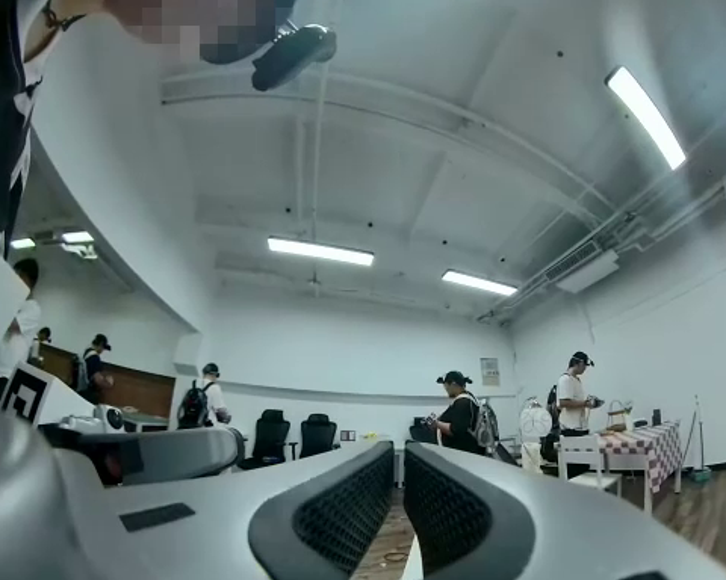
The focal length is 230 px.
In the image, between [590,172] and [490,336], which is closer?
[590,172]

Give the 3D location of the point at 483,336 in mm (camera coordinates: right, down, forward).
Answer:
(2358, 874, 4002)

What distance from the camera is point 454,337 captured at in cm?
387.0

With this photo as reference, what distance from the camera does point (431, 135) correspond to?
1.837 metres

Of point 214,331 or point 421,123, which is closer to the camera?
point 421,123

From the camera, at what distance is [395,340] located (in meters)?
3.657

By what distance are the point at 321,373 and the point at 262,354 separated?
0.929 metres

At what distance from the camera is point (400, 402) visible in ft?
10.617

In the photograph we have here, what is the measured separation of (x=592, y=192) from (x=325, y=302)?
4.094 metres

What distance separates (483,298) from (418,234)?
6.605ft

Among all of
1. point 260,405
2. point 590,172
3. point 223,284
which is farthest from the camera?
point 223,284

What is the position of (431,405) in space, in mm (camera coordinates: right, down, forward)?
(1091, 1884, 3275)

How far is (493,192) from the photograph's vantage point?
2.322m

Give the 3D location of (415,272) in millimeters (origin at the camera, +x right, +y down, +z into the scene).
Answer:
(828, -291, 3598)

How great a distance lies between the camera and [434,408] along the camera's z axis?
325.9cm

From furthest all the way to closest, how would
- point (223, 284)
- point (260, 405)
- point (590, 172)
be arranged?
point (223, 284) → point (260, 405) → point (590, 172)

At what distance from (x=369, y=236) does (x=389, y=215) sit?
42.1cm

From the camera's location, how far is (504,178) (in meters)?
2.149

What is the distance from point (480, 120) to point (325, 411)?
3.877m

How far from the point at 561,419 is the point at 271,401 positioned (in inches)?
148.78

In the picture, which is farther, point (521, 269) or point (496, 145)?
point (521, 269)

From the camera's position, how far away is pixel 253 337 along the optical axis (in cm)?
331.3

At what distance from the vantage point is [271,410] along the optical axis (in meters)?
2.818
